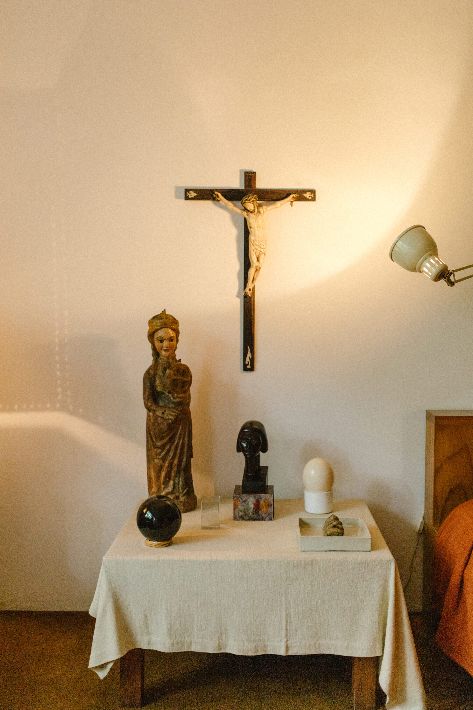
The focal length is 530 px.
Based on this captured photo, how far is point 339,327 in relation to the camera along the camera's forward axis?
2270 mm

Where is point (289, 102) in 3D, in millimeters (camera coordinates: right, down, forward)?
(224, -1060, 2227)

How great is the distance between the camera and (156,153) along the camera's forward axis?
2.25 metres

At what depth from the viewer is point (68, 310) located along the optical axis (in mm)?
2291

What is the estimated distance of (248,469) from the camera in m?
2.02

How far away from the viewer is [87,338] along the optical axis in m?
2.29

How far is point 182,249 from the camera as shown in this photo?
2.26 m

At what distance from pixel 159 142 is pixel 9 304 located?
95cm

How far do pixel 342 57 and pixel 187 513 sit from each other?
1.96 meters

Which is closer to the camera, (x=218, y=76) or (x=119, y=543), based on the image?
(x=119, y=543)

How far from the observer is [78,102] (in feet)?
7.38

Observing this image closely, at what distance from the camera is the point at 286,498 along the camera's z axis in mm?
2307

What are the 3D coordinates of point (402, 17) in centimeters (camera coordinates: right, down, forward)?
(69, -140, 220)

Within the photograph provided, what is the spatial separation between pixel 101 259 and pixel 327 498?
135 cm

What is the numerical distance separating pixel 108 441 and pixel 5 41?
1755 mm

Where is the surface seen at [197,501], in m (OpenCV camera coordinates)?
(-0.16, 0.59, 2.14)

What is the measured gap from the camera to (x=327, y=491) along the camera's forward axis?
6.59 ft

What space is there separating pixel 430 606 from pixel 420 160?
1887mm

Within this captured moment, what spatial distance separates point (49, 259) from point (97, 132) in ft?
1.89

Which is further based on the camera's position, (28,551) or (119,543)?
(28,551)
